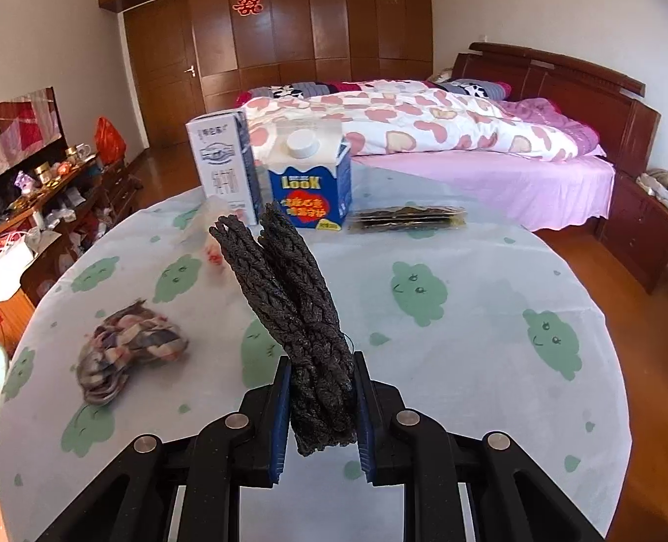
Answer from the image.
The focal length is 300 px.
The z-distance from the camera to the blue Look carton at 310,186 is 29.5 cm.
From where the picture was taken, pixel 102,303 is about 23.9 cm away.
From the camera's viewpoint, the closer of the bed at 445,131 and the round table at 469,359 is the round table.
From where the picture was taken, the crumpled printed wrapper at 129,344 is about 17.2 cm away.
